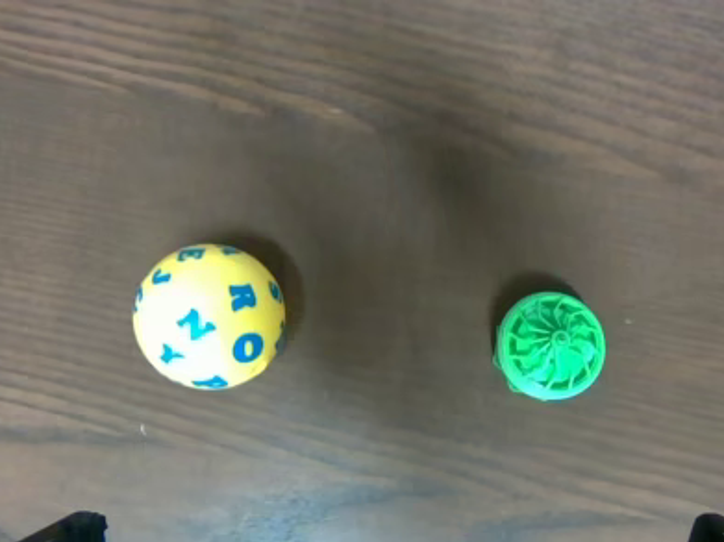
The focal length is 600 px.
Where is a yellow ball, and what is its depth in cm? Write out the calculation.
Position in the image: (208, 307)
Endpoints: (134, 317), (284, 317)
Size in the image = 284 - 134 = 150 px
Actual size ≈ 6.2 cm
Depth = focal length * actual size / size in the image = 600 * 6.2 / 150 = 24.8 cm
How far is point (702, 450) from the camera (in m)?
0.305
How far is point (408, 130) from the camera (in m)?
0.329
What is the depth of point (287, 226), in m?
0.317
